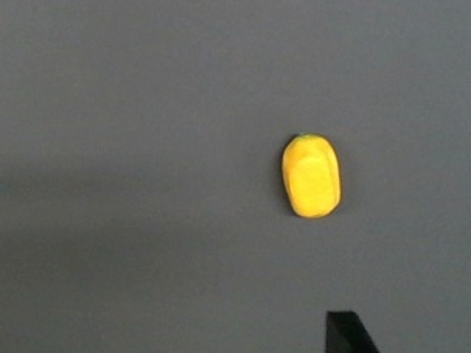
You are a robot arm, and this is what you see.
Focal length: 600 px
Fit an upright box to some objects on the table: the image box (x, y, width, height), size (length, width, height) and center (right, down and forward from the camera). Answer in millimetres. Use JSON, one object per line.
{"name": "yellow oval object", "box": [281, 134, 59, 84], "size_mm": [75, 50, 44], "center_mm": [68, -5, 579]}

